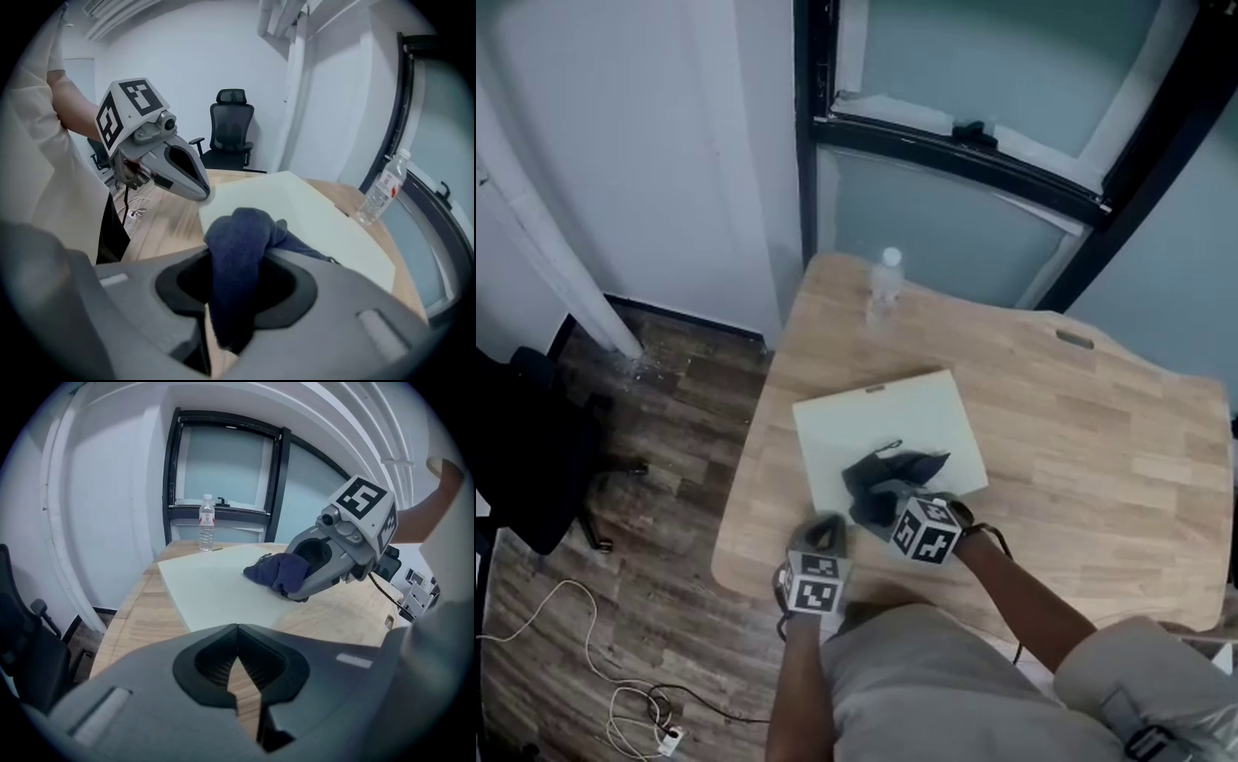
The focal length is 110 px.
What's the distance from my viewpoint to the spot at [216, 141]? around 1327 millimetres
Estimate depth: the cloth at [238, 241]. around 72 millimetres
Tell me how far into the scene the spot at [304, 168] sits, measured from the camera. around 971 millimetres
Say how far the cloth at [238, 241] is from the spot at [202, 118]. around 1718 millimetres
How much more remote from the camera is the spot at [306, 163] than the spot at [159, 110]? around 835 millimetres
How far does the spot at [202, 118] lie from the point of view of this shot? around 1366 millimetres
